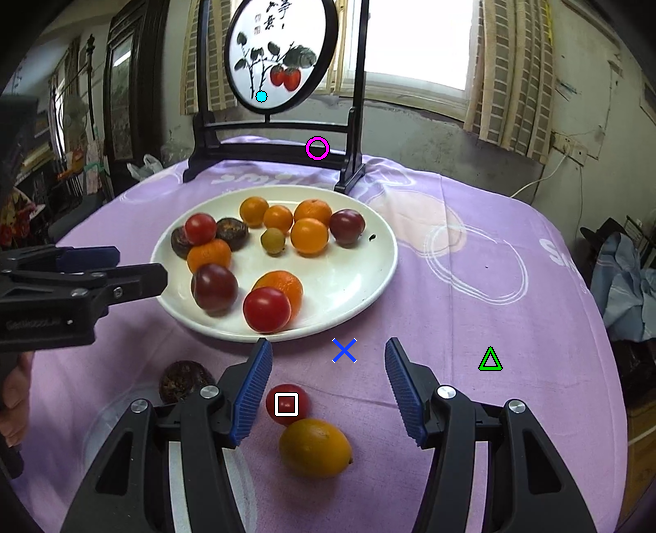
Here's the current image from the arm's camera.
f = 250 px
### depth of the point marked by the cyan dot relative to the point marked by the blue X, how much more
~7 in

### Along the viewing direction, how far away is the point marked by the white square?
~5 in

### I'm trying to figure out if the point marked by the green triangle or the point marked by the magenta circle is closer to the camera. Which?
The point marked by the green triangle

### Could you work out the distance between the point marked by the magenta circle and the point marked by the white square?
~16 in

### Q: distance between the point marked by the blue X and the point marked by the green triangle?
~5 in

